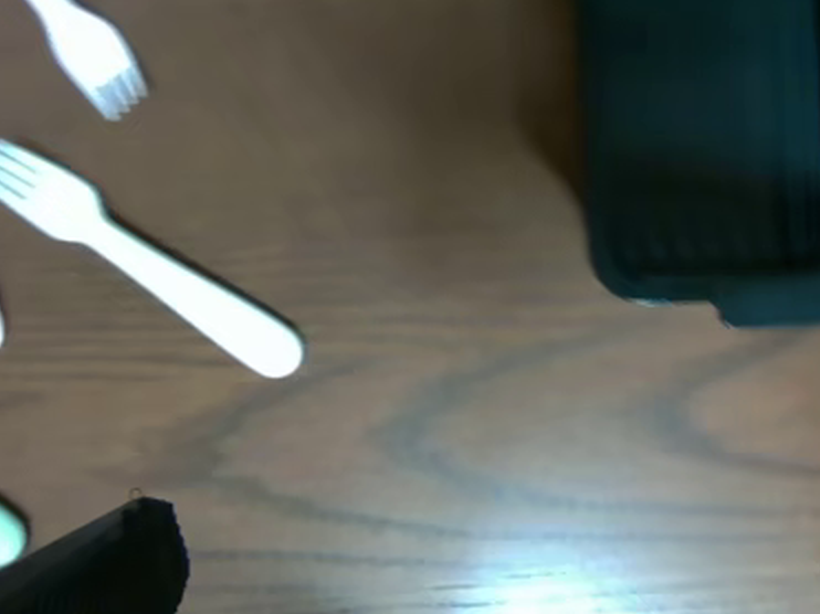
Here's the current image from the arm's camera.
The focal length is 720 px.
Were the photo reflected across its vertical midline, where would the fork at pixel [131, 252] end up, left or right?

right

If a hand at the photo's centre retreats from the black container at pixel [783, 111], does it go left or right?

left

